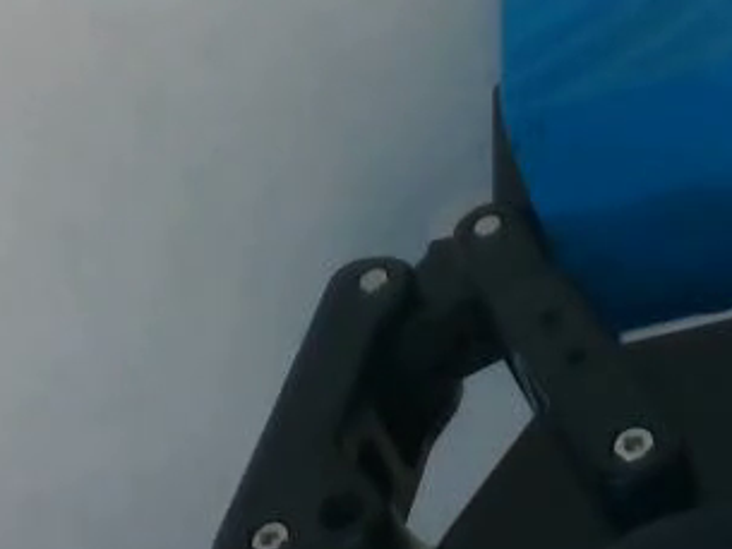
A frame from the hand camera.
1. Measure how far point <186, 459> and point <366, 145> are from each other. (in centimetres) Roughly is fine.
11 centimetres.
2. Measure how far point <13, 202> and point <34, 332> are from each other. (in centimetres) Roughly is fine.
4 centimetres.
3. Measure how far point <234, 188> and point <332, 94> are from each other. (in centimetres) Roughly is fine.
3 centimetres.
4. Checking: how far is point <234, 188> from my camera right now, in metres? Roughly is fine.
0.32 metres.
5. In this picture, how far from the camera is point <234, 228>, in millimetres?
332 millimetres.
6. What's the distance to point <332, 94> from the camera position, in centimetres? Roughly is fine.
31 centimetres.
